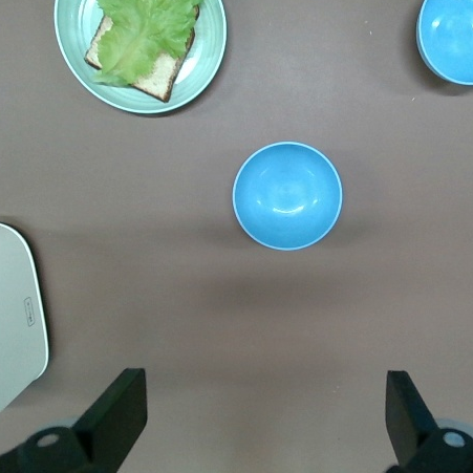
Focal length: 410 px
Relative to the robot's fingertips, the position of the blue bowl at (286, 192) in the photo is higher.
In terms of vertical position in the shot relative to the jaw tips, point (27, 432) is further down.
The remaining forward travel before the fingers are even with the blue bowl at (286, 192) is 0.38 meters.
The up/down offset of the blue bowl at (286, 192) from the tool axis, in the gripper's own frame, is 0.07 meters up.
